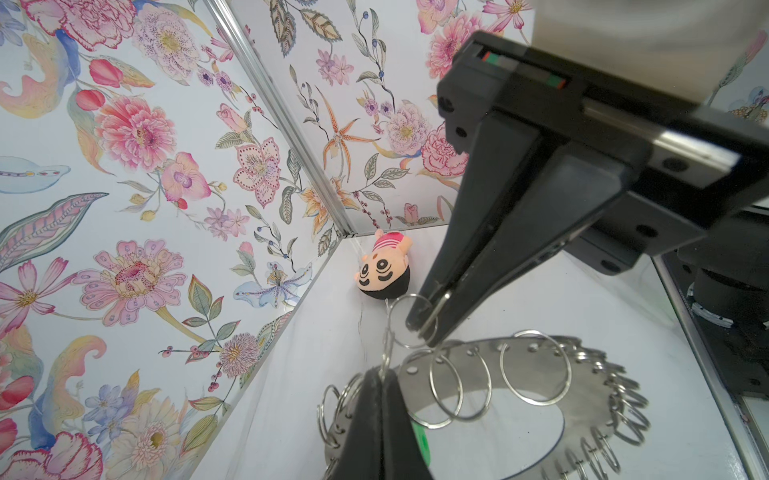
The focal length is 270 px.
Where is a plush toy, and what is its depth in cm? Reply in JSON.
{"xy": [383, 277], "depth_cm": 53.5}
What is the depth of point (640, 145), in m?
0.077
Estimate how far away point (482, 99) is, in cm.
9.8
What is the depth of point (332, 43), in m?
0.611
